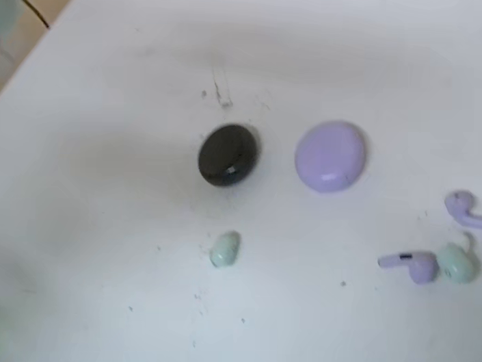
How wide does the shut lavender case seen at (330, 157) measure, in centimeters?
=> 5.0 centimeters
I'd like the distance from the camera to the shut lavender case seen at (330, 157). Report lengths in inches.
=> 12.4 inches
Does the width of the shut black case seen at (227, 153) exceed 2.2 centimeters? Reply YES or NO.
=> YES
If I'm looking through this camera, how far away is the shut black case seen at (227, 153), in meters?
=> 0.352 meters
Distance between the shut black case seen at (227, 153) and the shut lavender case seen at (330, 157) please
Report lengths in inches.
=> 3.3 inches
